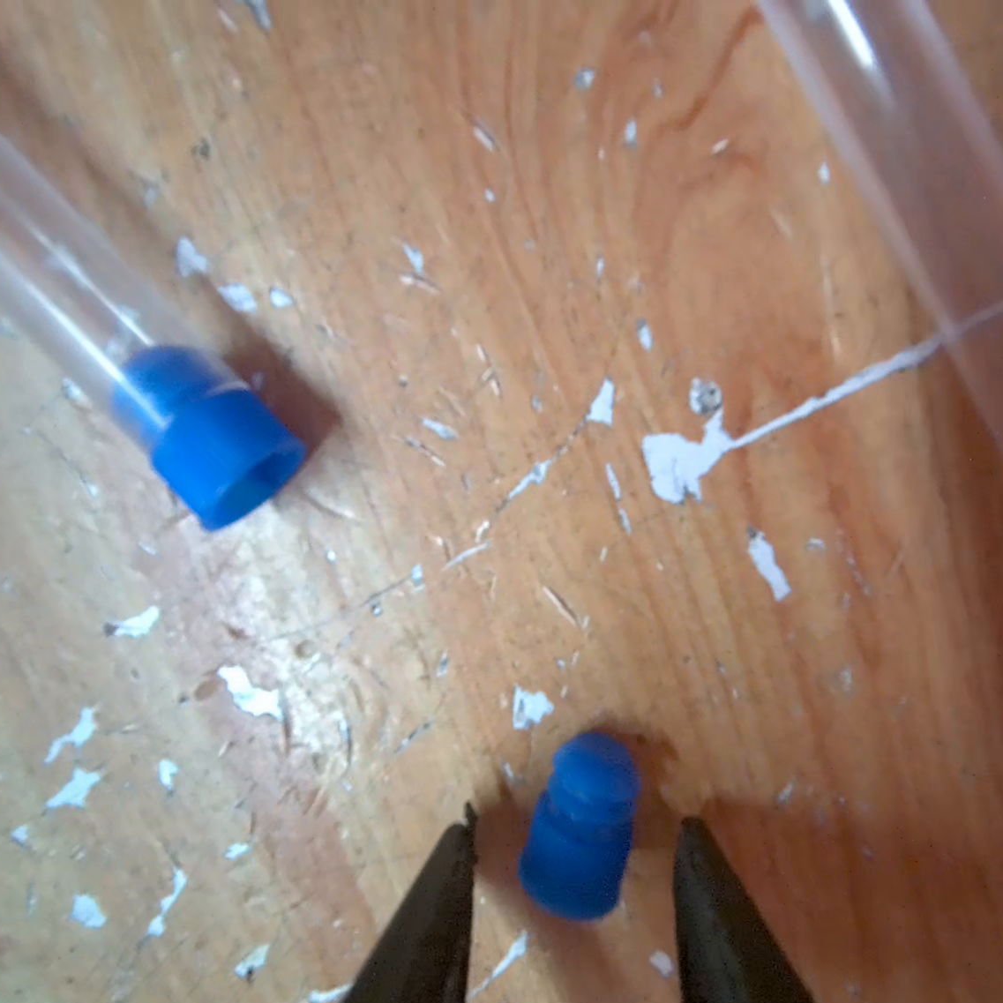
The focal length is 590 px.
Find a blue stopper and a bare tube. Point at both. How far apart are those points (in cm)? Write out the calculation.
Blue stopper: pixel (580, 840), depth ≈ 8.5 cm
Bare tube: pixel (879, 71), depth ≈ 8.1 cm
Difference across the image ≈ 10.8 cm
Depth difference = 8.5 - 8.1 = 0.4 cm
Distance = √(difference across the image² + depth difference²) = √(10.8² + 0.4²) = 10.8 cm
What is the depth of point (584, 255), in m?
0.09
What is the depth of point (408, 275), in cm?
8.6
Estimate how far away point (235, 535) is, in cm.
9.2
